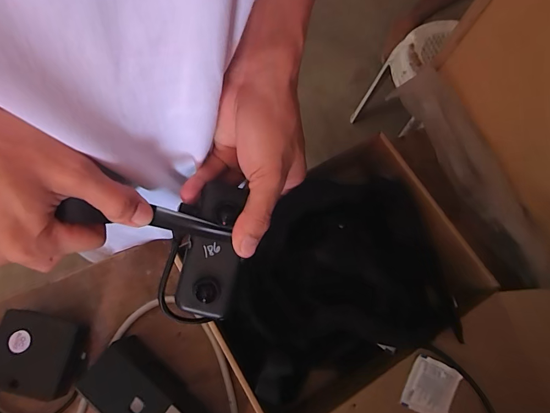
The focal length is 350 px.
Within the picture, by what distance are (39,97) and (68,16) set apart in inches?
1.66

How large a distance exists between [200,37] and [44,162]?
0.371ft

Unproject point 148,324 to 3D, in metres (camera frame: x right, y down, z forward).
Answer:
(-0.143, 0.133, 0.394)

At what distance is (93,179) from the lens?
212 millimetres

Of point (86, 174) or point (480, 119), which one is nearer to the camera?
point (86, 174)

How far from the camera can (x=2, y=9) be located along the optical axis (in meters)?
0.147

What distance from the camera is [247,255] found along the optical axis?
0.262 metres

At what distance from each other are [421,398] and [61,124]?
1.227 ft

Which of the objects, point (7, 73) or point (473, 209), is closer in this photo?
point (7, 73)

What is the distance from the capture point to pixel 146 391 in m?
0.326

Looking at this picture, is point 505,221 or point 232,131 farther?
point 505,221

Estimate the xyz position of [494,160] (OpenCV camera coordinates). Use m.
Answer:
(0.277, -0.059, 0.461)

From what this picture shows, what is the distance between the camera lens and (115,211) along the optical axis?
0.227m

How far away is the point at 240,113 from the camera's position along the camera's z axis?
252 mm

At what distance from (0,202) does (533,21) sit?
0.484m

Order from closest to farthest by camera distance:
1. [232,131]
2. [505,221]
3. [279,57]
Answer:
[279,57] → [232,131] → [505,221]

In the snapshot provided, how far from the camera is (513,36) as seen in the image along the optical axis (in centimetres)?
39.2

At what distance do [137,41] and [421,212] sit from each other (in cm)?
33.4

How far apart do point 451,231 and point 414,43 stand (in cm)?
87.6

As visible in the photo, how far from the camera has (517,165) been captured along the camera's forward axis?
1.451 ft

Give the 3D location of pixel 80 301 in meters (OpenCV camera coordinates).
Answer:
(-0.225, 0.109, 0.399)

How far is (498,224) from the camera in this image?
412 millimetres

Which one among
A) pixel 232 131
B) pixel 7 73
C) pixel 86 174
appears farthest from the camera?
pixel 232 131
